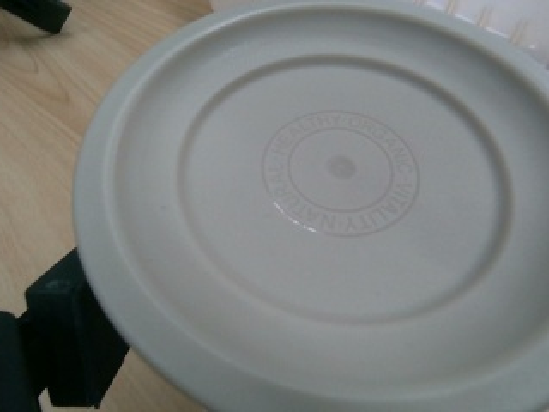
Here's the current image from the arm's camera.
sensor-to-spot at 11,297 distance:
15.5 centimeters
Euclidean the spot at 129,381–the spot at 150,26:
23.9 centimeters
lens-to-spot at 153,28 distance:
27.0 centimeters
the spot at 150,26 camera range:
27.1 centimeters
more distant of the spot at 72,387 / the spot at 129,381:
the spot at 129,381
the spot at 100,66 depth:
24.4 centimeters
